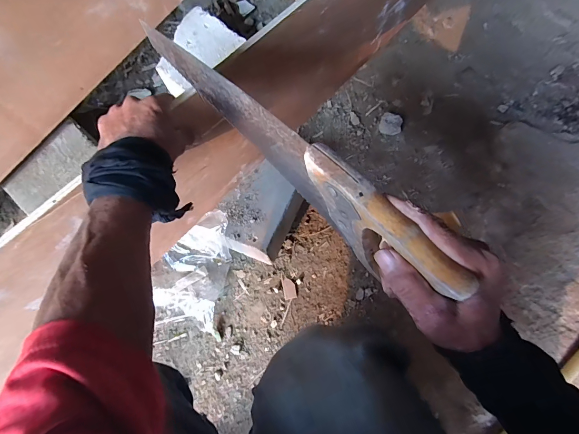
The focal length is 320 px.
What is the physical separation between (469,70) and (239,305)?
0.82 m

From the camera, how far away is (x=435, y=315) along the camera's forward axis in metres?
0.23

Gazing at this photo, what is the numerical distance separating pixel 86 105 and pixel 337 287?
0.78 meters

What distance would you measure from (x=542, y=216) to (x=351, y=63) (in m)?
0.50

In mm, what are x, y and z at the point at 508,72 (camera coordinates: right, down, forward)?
(563, -372, 817)

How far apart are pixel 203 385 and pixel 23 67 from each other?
0.72m

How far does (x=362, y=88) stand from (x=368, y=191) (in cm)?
66.8

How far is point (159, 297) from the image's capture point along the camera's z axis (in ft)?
2.22

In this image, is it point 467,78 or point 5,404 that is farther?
point 467,78

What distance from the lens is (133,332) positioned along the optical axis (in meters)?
0.26

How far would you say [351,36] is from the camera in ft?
2.05

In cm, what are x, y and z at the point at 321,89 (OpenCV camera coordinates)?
(7.0, -27.4, 68.4)

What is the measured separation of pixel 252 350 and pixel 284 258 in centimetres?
20.0

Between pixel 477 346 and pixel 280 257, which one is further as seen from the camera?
pixel 280 257

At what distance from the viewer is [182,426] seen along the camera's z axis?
31.9 centimetres

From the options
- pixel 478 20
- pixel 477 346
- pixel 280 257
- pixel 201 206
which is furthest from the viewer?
pixel 478 20

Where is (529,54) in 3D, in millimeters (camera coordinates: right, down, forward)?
(631, -428, 836)

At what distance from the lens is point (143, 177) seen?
0.32m

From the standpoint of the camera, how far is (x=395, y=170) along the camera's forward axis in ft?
2.47

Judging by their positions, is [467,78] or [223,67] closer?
[223,67]

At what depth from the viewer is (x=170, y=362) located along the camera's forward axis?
0.66 m

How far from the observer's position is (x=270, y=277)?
696 mm

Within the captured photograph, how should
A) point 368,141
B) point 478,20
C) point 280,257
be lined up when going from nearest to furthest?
point 280,257, point 368,141, point 478,20
